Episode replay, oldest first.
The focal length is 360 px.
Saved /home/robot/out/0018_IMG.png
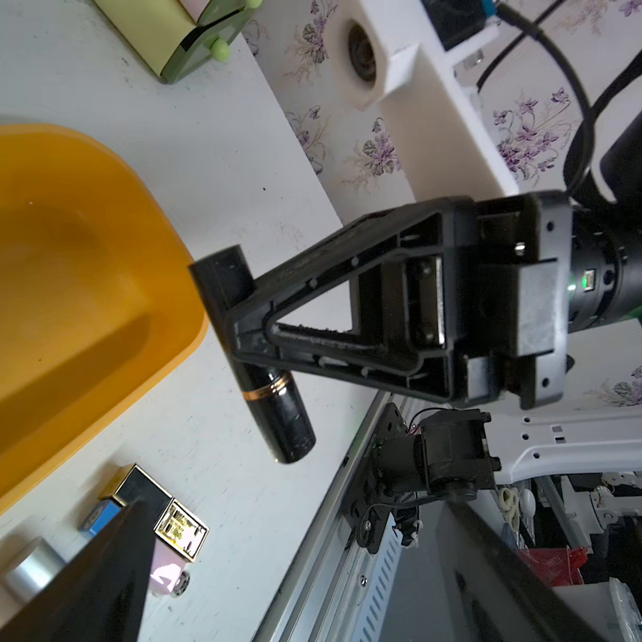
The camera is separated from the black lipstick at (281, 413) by 12.9 cm.
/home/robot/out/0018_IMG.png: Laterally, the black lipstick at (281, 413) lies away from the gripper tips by 1.0 cm left.
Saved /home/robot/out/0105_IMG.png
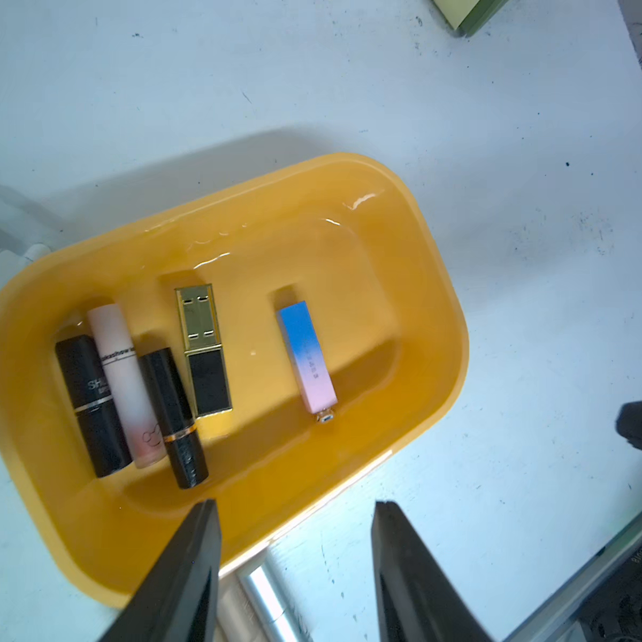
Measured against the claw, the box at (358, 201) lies right.
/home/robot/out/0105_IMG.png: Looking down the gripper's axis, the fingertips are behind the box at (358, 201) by 19.7 cm.
